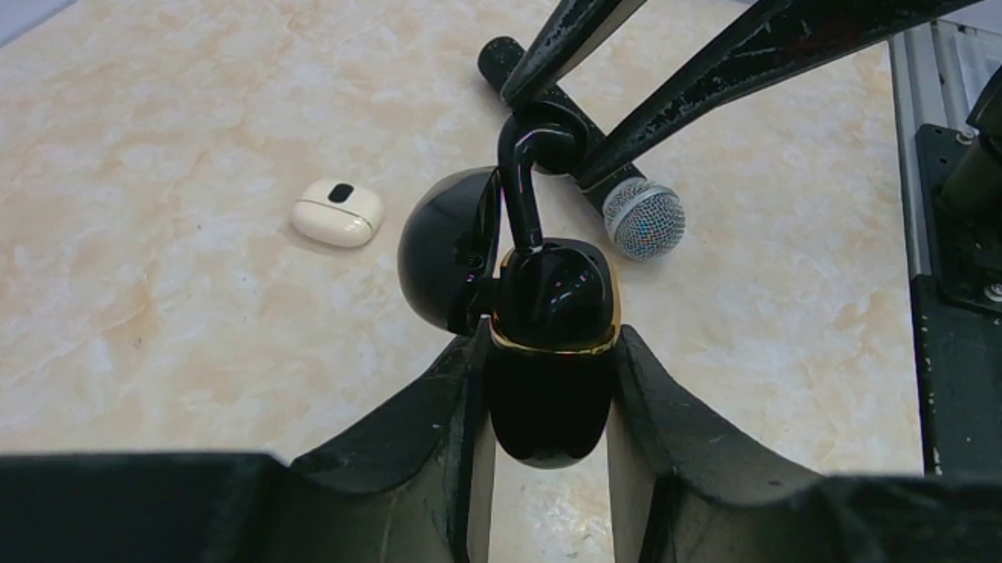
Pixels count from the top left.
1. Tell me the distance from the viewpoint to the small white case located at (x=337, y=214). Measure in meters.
That's 0.409 meters.
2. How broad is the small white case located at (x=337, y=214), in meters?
Looks like 0.054 meters.
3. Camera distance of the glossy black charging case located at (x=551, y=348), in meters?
The camera is 0.104 meters from the glossy black charging case located at (x=551, y=348).
